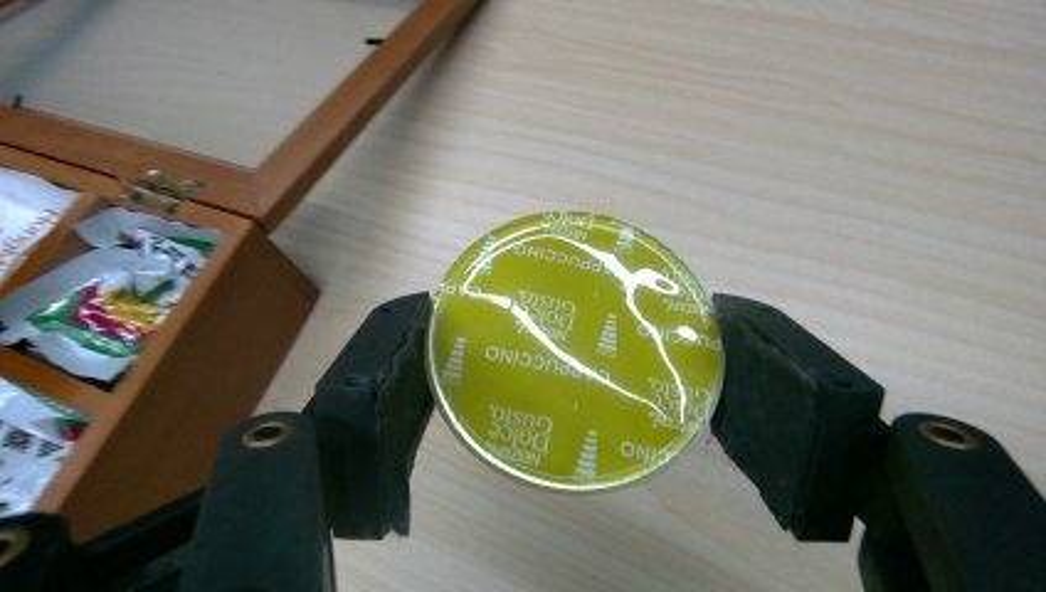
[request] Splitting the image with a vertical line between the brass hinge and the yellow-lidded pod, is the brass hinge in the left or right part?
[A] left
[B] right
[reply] [A] left
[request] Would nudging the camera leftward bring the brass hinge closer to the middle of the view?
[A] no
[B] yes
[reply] [B] yes
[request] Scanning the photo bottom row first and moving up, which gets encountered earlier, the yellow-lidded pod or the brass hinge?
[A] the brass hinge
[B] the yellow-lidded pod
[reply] [B] the yellow-lidded pod
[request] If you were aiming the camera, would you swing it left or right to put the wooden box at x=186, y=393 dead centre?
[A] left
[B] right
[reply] [A] left
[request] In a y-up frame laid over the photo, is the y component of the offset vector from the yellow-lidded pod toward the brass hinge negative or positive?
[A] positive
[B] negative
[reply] [A] positive
